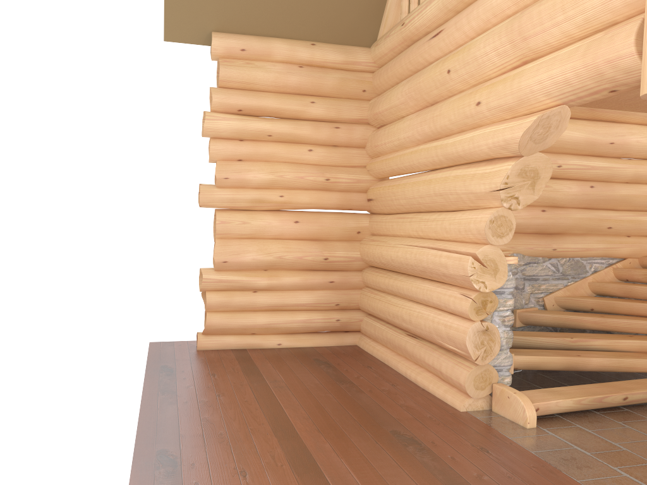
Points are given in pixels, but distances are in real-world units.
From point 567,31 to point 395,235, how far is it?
372cm

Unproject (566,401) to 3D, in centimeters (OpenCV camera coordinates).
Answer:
(227, 149, 524)

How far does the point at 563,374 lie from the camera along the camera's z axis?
6.90 meters

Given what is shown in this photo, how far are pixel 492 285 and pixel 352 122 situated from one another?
12.3 feet

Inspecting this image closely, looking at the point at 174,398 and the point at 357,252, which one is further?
the point at 357,252

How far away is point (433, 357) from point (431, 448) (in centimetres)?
169

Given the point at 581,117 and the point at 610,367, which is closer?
the point at 610,367

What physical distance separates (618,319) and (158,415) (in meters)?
5.20

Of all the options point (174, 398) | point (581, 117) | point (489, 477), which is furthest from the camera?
point (581, 117)

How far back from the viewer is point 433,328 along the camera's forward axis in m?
6.00

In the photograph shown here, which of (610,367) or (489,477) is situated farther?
(610,367)

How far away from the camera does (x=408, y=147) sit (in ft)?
23.1

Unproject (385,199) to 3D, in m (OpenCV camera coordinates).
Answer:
(0.85, -0.58, 7.64)

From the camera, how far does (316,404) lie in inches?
218

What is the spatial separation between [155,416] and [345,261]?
12.6ft

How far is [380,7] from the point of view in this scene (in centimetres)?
787

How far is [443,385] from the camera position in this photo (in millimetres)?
5897

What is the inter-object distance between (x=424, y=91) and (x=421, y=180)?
39.8 inches

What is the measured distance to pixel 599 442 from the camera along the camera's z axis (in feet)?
15.5

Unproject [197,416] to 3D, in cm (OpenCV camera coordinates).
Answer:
(-115, 159, 513)

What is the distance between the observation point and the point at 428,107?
6510 millimetres

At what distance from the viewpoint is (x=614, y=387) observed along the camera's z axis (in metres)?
5.69

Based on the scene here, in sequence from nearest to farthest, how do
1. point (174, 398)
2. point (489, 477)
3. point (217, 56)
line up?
point (489, 477) → point (174, 398) → point (217, 56)
